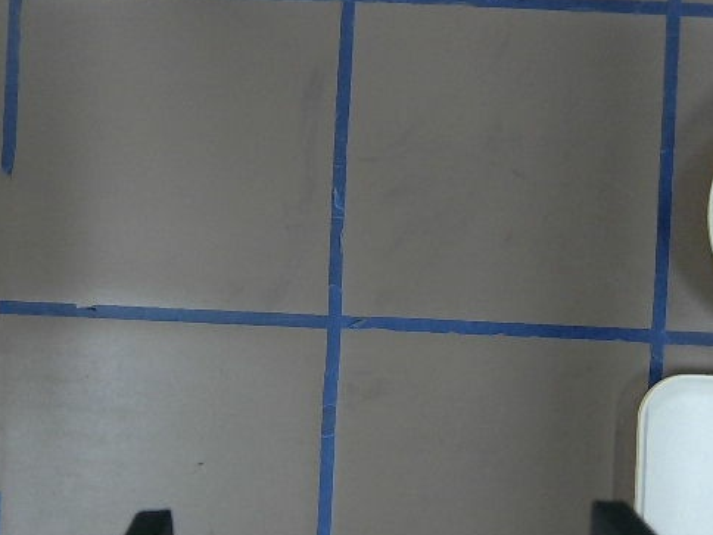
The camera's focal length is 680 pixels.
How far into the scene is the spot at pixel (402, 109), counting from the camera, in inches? 19.7 in.
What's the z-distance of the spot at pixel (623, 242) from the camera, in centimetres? 50.8 cm.
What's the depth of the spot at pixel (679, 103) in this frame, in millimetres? 508 mm.
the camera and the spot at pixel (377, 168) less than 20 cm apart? No.
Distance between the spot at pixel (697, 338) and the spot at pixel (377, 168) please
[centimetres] 26.5 cm.
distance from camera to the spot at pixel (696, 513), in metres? 0.510 m.
